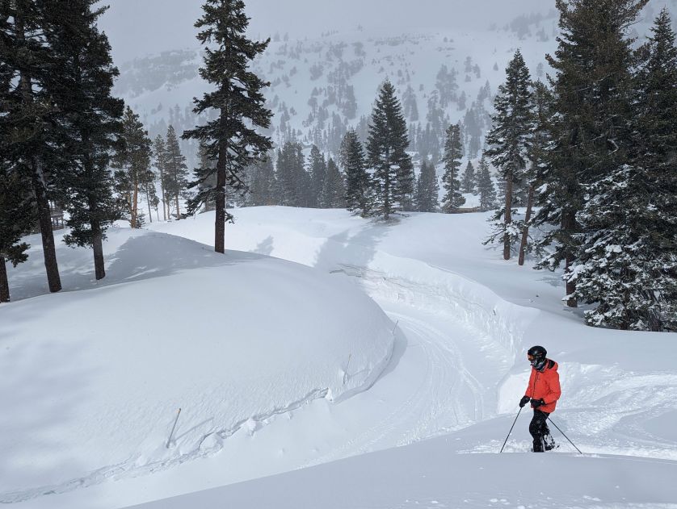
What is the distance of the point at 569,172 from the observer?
52.3 feet

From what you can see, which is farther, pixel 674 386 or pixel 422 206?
pixel 422 206

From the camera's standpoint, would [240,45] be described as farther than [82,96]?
Yes

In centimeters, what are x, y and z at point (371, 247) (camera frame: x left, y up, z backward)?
(-300, 60, -3369)

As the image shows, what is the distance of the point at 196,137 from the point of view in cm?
1893

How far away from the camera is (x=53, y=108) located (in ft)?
39.3

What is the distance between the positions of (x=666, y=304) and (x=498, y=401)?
26.0 ft

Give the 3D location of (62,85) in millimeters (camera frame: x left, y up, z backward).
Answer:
(9796, 5971, -13826)

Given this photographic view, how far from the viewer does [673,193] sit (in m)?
13.9

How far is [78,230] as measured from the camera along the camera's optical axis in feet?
53.3

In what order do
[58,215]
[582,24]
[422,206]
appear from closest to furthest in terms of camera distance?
1. [582,24]
2. [58,215]
3. [422,206]

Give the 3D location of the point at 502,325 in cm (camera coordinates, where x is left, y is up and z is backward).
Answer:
(-737, -322, -1640)

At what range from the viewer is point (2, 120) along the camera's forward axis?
38.4ft

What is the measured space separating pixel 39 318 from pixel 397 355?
1203 cm

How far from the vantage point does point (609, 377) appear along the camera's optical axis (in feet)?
29.9

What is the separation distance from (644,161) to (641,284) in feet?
15.1

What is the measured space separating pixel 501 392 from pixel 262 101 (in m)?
17.3

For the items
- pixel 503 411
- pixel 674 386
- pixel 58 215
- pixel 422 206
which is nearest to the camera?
pixel 674 386

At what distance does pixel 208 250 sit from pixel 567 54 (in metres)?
21.3

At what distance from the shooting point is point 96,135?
16769 mm

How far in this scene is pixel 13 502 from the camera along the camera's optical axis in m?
6.82

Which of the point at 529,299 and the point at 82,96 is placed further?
the point at 529,299

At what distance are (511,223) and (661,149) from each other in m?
14.8
